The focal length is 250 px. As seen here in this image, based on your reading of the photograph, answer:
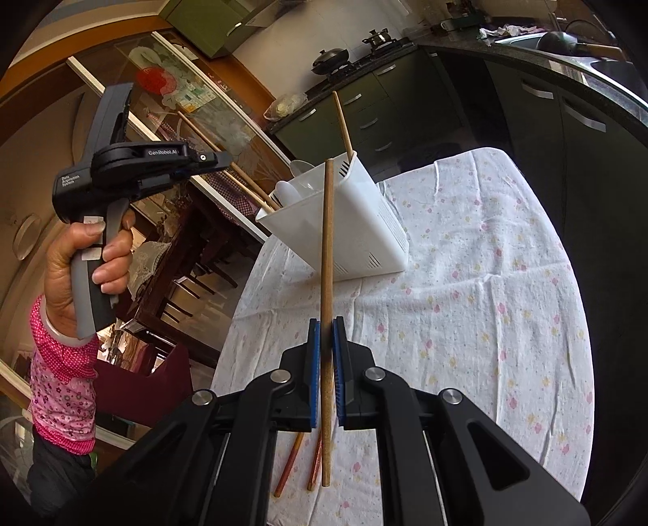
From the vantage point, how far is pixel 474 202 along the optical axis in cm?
30.4

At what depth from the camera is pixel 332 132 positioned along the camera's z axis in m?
1.675

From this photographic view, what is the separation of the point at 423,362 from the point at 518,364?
0.340 feet

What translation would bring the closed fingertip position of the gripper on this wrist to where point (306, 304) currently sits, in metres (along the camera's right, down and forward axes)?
(-0.026, 0.024, 0.274)

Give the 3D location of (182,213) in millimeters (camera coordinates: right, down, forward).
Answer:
(-1360, -527, 2129)

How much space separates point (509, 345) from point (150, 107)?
1600 millimetres

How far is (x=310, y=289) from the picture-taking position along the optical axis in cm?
42.2

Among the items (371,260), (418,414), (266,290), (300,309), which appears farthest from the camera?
(266,290)

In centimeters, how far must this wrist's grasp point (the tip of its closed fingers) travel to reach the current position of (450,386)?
16.4

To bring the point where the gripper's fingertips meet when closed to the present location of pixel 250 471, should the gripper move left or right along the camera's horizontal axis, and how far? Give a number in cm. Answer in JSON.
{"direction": "left", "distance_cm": 1.8}

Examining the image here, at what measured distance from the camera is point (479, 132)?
3.552 feet

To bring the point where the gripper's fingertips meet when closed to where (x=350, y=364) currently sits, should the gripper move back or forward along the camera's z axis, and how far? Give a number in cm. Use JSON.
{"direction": "back", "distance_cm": 4.3}

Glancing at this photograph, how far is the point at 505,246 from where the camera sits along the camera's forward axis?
237mm

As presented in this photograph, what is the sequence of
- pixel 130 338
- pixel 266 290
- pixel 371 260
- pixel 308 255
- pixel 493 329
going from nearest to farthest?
pixel 493 329, pixel 371 260, pixel 308 255, pixel 266 290, pixel 130 338

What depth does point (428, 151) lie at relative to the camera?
1645mm

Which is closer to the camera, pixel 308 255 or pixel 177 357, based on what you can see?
pixel 308 255

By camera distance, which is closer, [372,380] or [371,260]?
[372,380]

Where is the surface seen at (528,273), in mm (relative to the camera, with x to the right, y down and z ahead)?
(223, 6, 201)

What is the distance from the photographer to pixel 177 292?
10.014 ft

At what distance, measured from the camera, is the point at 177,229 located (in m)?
2.044

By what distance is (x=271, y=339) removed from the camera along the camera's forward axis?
0.411 m

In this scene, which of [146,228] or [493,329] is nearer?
[493,329]

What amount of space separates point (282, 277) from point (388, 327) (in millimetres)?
270

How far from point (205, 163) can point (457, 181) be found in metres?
0.362

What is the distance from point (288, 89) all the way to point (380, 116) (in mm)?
968

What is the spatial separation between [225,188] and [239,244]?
2.448 ft

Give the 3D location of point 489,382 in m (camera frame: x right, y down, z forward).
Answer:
(0.157, 0.108, 0.177)
